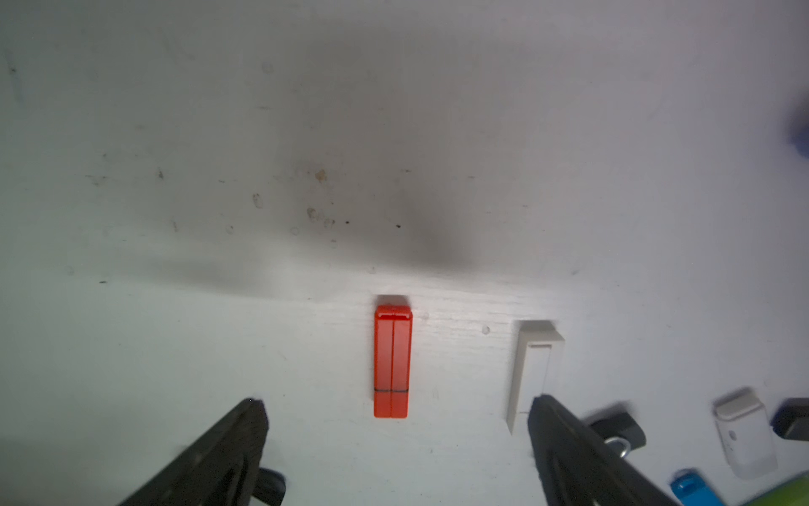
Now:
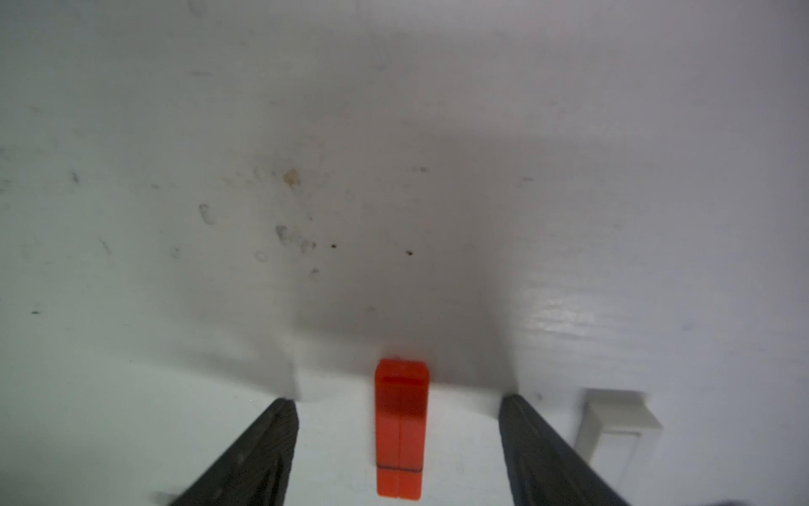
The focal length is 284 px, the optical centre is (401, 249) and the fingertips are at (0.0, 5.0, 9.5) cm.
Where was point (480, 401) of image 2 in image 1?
[449, 334]
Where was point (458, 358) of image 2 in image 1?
[432, 301]
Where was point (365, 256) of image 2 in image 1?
[369, 229]
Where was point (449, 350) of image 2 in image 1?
[426, 296]
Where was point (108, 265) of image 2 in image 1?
[175, 241]
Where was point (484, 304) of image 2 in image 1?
[449, 261]
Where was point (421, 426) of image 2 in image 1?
[408, 355]
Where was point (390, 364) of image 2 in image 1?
[385, 309]
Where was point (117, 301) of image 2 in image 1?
[177, 269]
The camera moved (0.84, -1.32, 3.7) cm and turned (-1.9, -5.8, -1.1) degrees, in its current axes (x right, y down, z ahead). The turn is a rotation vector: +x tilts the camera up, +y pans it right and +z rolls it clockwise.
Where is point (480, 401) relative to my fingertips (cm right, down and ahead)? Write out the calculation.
Same point in image 1: (449, 334)
Lens distortion: small
Corrected for the turn = (449, 334) rotated by (1.9, 5.8, 1.1) degrees = (477, 327)
Parallax in y = 327 − 401 = -74 px
Pixels from centre = 327 − 249 = 78 px
Depth = (focal length × move down − pixels from centre × move ahead) ÷ parallax = (284 × (-1.32) − 78 × 3.7) ÷ (-74) = (-374.88 − 288.6) ÷ (-74) = -663.48 ÷ (-74) = 9.0 cm
Right of the camera ≈ 2.5 cm
Down from the camera ≈ 4.5 cm
From the fingertips = (right, down, depth) − fingertips = (2.5, 4.5, 9.0) − (0.0, 5.0, 9.5) = (2.5, -0.5, -0.5) cm
Between the fingers? maybe
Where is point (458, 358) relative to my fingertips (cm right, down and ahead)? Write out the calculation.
Same point in image 1: (432, 301)
Lens distortion: small
Corrected for the turn = (432, 301) rotated by (1.9, 5.8, 1.1) degrees = (460, 293)
Parallax in y = 293 − 358 = -65 px
Pixels from centre = 293 − 249 = 44 px
Depth = (focal length × move down − pixels from centre × move ahead) ÷ parallax = (284 × (-1.32) − 44 × 3.7) ÷ (-65) = (-374.88 − 162.8) ÷ (-65) = -537.68 ÷ (-65) = 8.3 cm
Right of the camera ≈ 1.7 cm
Down from the camera ≈ 3.0 cm
From the fingertips = (right, down, depth) − fingertips = (1.7, 3.0, 8.3) − (0.0, 5.0, 9.5) = (1.7, -2.0, -1.2) cm
Between the fingers? no
